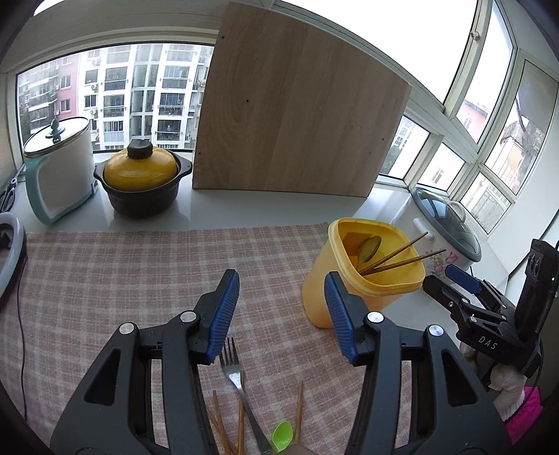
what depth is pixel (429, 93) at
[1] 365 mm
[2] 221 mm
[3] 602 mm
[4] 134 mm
3
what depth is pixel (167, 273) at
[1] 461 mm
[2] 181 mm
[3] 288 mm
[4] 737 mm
3
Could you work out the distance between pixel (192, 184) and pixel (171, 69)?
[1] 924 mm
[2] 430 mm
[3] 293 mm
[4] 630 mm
3
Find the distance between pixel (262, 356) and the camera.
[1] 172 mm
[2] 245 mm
2
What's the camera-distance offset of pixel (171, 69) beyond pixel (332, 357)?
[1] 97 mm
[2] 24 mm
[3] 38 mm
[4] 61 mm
1
